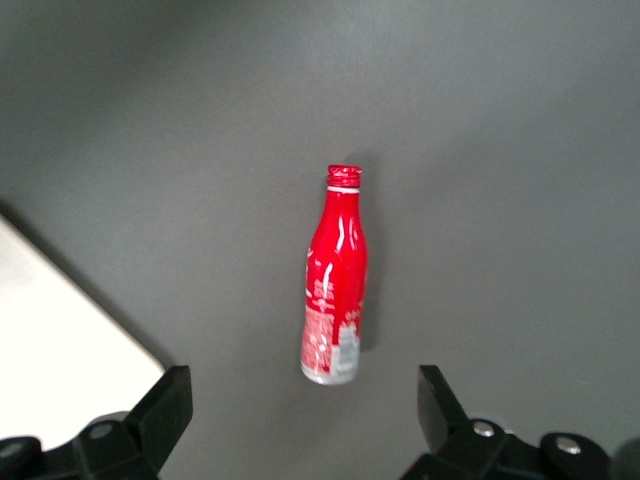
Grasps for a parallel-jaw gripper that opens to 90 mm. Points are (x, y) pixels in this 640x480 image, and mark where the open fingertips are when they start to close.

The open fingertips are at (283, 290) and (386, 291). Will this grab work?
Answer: Yes

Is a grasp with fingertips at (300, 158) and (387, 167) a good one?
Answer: No

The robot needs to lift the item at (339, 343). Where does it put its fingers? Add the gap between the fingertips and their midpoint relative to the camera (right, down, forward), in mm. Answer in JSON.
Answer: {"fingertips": [[294, 270], [377, 274]], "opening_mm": 70, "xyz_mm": [10, 27, 323]}

